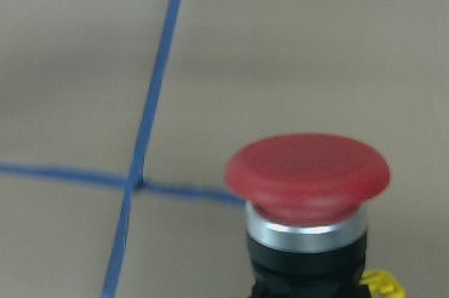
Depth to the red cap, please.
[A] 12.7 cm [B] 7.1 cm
A
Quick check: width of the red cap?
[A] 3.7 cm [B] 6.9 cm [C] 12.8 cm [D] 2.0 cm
A
